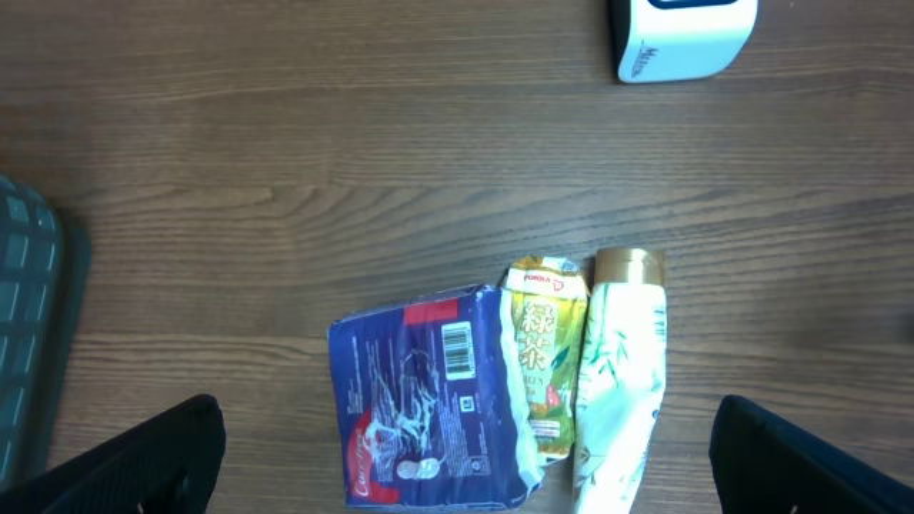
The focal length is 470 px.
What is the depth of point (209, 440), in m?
0.09
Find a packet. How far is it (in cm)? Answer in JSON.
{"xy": [433, 411], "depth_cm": 27.4}
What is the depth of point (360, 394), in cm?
29.9
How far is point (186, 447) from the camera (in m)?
0.08
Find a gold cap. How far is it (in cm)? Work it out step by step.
Pixel: (626, 264)
Endpoints: (596, 265), (663, 267)
Apparent size = √((663 - 596)² + (267 - 265)²) = 67 px
Real size ≈ 4.6 cm
Distance from the camera = focal length × real size / apparent size = 470 × 4.6 / 67 = 32.3 cm
